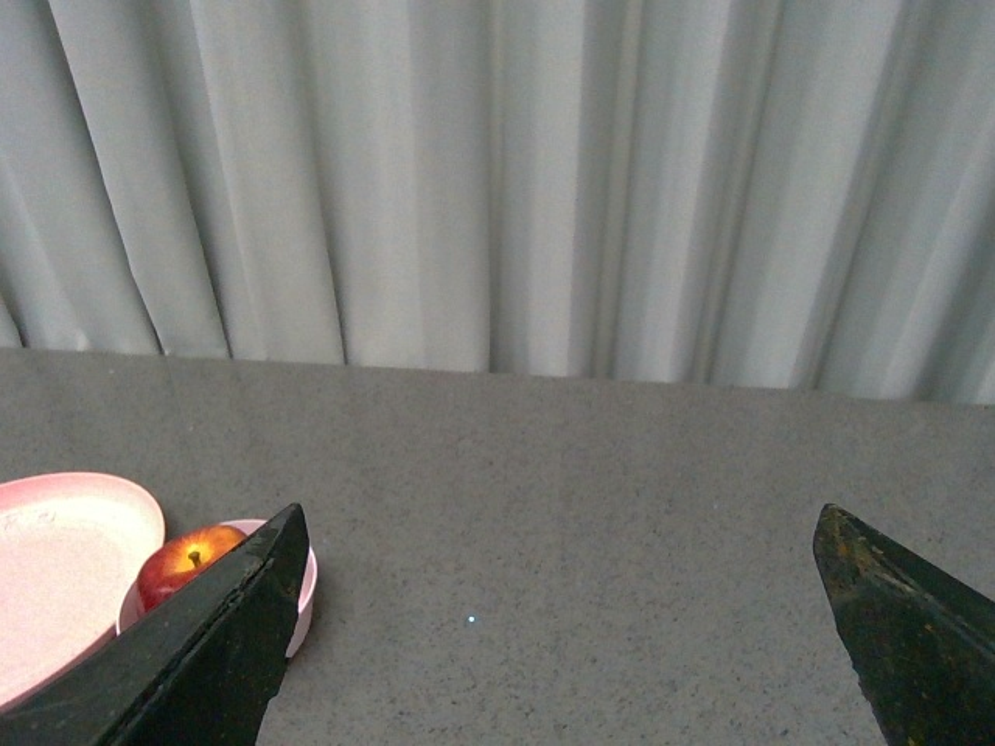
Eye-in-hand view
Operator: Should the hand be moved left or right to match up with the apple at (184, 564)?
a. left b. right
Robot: a.
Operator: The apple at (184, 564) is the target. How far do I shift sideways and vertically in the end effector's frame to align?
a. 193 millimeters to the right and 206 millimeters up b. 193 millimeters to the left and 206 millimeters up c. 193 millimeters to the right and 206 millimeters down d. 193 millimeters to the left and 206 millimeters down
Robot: d.
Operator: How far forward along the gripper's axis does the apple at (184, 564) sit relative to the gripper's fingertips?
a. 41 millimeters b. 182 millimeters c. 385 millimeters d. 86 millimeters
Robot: b.
